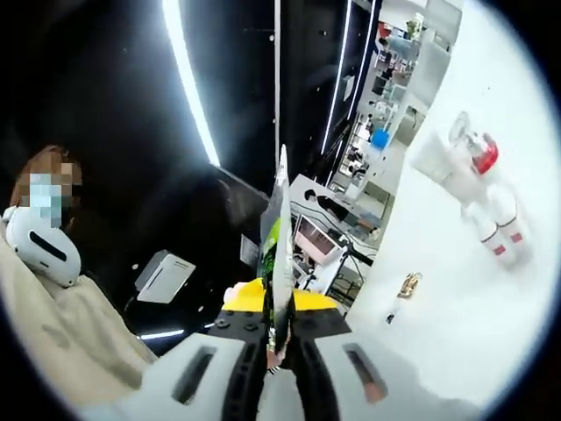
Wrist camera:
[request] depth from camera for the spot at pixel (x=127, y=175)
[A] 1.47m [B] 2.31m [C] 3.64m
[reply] A
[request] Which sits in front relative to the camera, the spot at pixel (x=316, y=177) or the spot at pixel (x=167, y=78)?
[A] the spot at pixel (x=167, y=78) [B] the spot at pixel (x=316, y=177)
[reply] A
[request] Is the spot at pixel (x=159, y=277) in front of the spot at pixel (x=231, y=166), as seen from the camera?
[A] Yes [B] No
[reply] A
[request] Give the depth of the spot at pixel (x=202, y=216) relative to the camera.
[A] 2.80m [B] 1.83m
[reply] A
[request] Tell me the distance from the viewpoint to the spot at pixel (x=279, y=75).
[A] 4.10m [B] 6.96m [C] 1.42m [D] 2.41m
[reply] D
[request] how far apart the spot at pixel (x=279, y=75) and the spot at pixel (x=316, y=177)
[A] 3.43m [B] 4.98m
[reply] A
